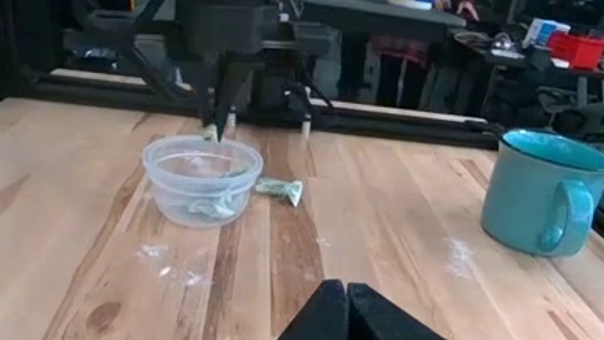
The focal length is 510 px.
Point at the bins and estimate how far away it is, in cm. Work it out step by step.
Pixel: (579, 52)
Edges: (551, 47), (603, 55)
Size in the image = sqrt((603 - 551)^2 + (55 - 47)^2) = 53 px
Physical size ≈ 24.2 cm
Depth = focal length * physical size / size in the image = 510 * 24.2 / 53 = 232.9 cm
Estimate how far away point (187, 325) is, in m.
0.334
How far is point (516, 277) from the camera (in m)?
0.447
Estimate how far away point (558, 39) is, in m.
2.477
